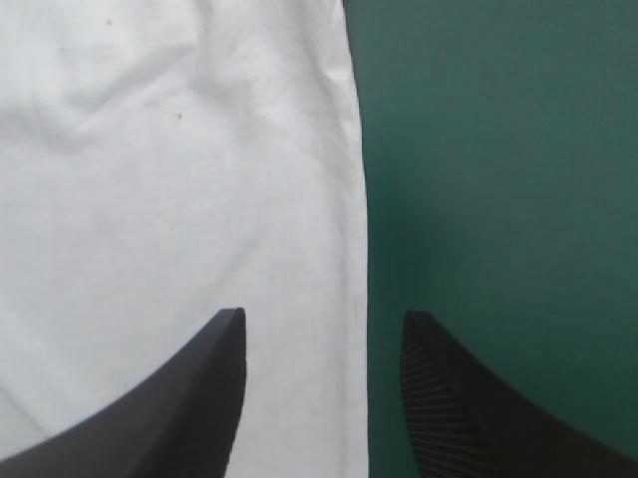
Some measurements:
how far is the white cloth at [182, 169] in front of gripper along the direction its pointing
Measure in metres.
0.126 meters from the fingertips.
Distance and direction, both horizontal and vertical, from the gripper's aim to the white cloth? Measure in metres.
Move 0.067 meters to the left and 0.010 meters up.
